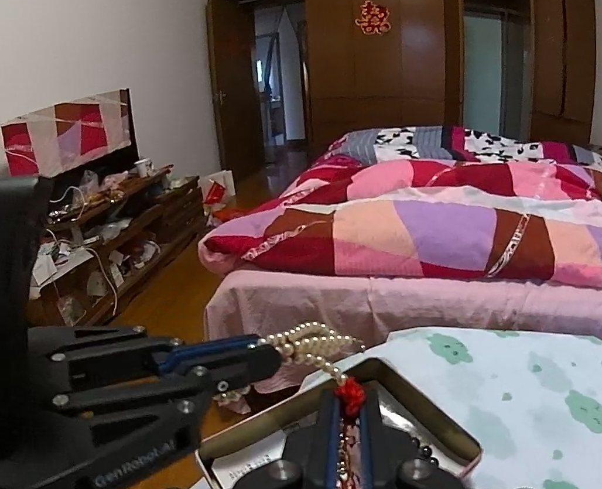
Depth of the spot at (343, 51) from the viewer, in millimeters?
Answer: Around 2862 millimeters.
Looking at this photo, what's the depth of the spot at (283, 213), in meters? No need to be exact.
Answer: About 1.04 meters from the camera.
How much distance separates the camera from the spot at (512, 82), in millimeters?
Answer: 2870 millimeters or so.
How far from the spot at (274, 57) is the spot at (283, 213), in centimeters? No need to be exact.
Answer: roughly 378 centimeters
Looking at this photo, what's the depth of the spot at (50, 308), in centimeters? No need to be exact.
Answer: Estimated at 125 centimeters.
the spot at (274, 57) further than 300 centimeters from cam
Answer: yes
